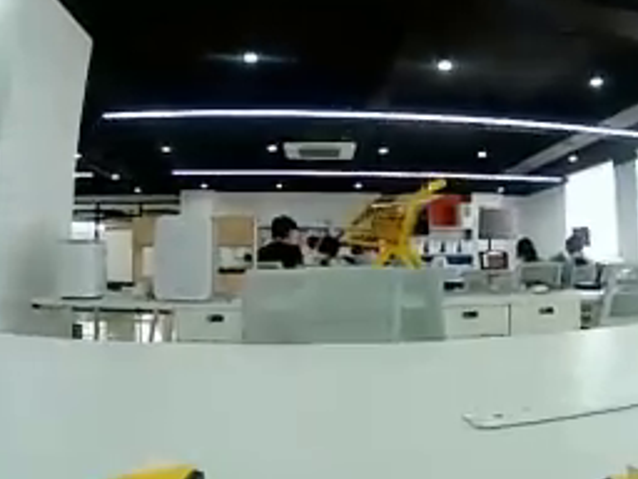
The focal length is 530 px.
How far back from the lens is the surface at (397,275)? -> 117.4 cm
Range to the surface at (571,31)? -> 365.0 cm
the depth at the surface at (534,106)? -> 537.3 cm
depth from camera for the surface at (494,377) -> 68.9 cm
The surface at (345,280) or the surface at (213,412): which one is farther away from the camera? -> the surface at (345,280)
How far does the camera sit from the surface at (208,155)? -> 567.4 cm
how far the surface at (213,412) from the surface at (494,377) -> 38.7 cm
